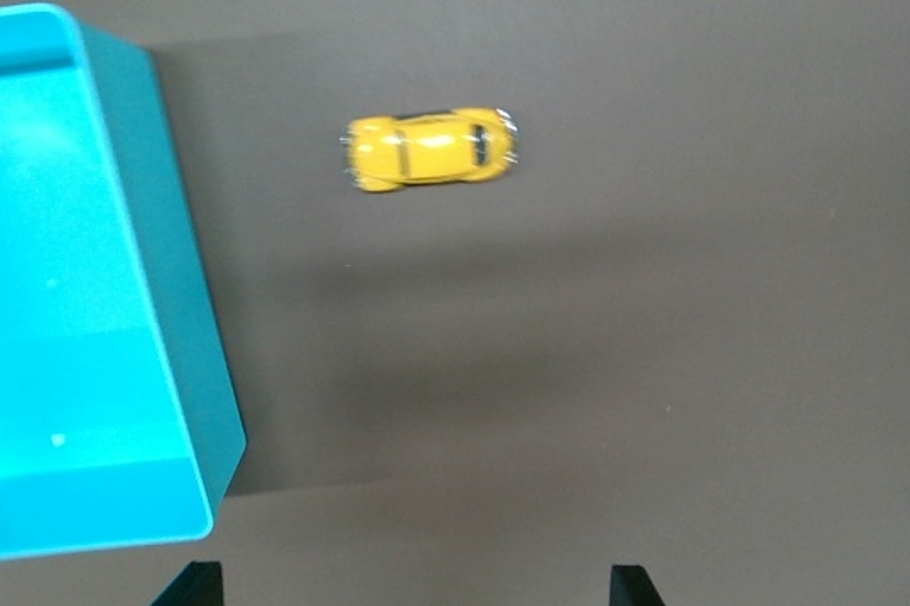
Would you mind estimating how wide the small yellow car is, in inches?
1.8 inches

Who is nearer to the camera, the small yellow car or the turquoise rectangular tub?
the small yellow car

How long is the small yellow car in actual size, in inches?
4.5 inches

